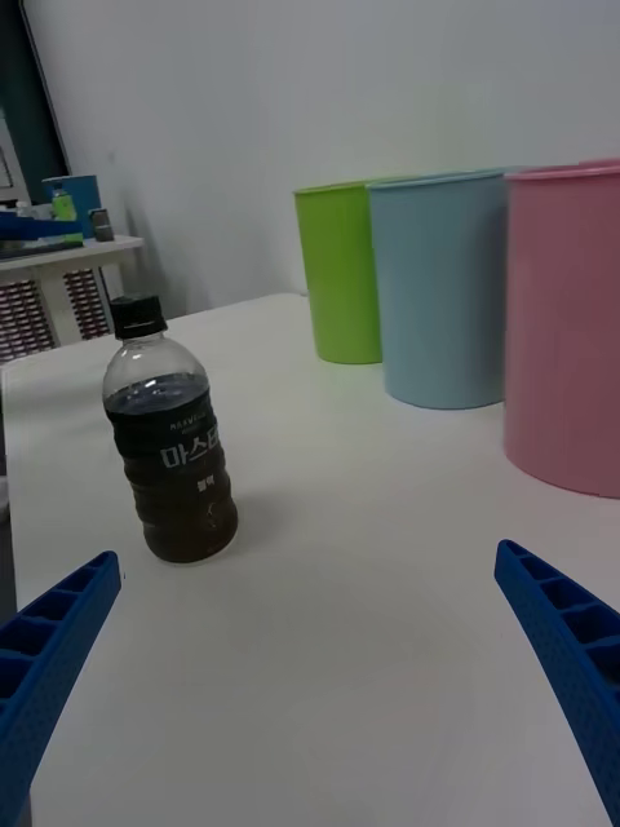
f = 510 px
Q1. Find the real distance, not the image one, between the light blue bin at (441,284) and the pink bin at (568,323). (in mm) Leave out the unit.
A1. 158

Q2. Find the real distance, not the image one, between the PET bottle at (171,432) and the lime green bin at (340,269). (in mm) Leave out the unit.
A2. 391

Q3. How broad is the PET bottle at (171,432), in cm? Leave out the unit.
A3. 6.6

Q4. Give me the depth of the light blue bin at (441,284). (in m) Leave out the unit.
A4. 0.471

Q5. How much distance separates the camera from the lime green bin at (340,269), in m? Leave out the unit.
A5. 0.628

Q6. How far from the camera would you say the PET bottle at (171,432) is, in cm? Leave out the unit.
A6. 31.1

